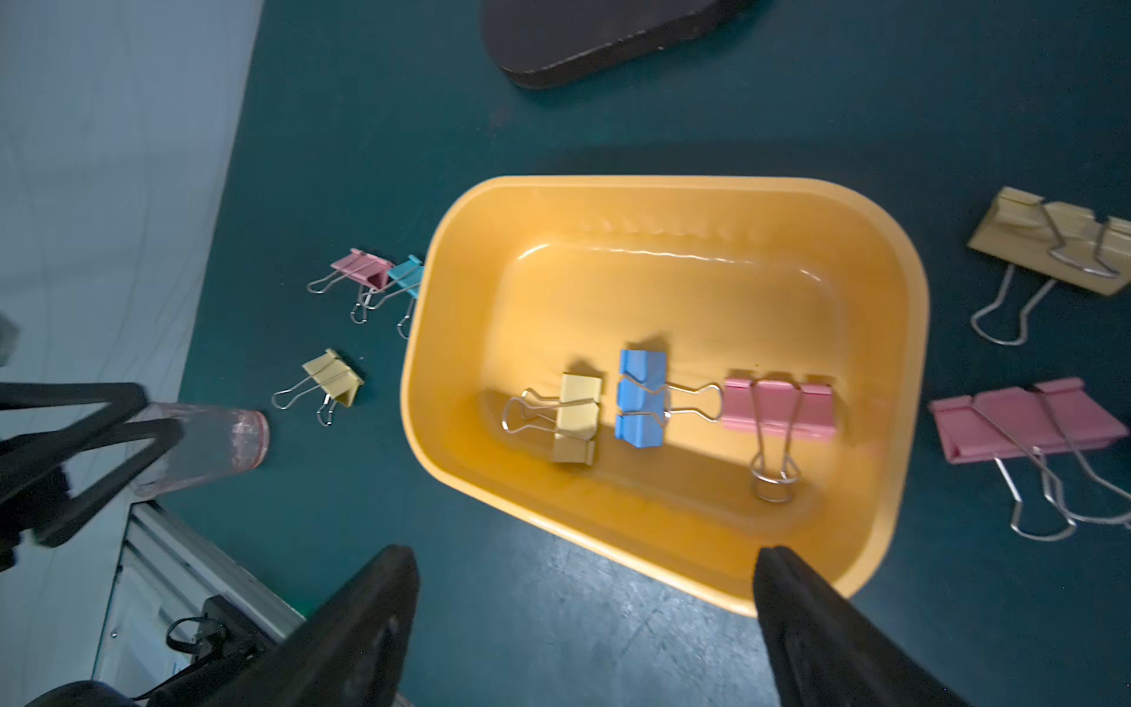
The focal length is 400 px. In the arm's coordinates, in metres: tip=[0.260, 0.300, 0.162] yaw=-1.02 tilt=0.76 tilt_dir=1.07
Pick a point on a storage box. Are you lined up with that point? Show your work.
Storage box: pixel (674, 184)
Spot straight below the gripper: (684, 486)
Gap right in the image ≈ 0.012 m, ignoring height (the point only appears left of the landing spot because of the viewpoint)
Gap up in the image ≈ 0.137 m
Image right, in the arm's axes = (cos(yaw), sin(yaw)) = (cos(-1.02), sin(-1.02)) = (0.523, -0.852)
Image up, in the arm's axes = (-sin(yaw), cos(yaw)) = (0.852, 0.523)
Move = gap right · image right + gap up · image up = 0.012 · (0.523, -0.852) + 0.137 · (0.852, 0.523) = (0.123, 0.061) m
New position = tip + move = (0.260, 0.300) + (0.123, 0.061) = (0.383, 0.361) m
Length of the move = √(0.123² + 0.061²) = 0.137 m
Lined up (within 0.02 m)? 0.137 ≥ 0.02, so no
